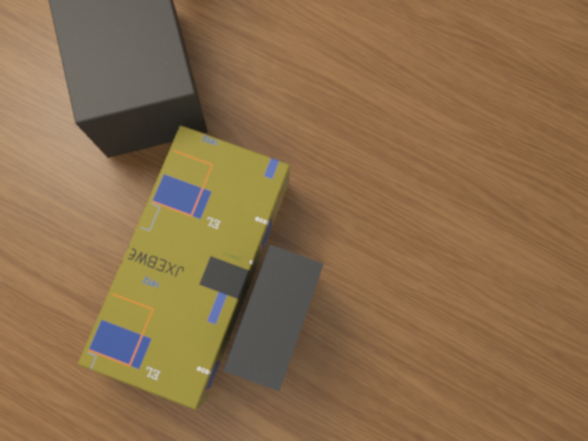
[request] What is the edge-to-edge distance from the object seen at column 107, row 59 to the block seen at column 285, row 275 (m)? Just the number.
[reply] 0.10
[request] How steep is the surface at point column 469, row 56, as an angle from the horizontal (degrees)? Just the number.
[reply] 0
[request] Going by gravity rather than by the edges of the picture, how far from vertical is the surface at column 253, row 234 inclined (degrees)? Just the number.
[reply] 90
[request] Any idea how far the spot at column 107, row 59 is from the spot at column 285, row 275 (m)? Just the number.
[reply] 0.17
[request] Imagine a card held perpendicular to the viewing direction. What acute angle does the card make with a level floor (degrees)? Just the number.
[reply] 12
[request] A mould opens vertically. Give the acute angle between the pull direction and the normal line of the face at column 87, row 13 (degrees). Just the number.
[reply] 0
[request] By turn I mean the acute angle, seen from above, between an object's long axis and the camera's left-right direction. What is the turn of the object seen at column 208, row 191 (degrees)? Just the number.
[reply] 70
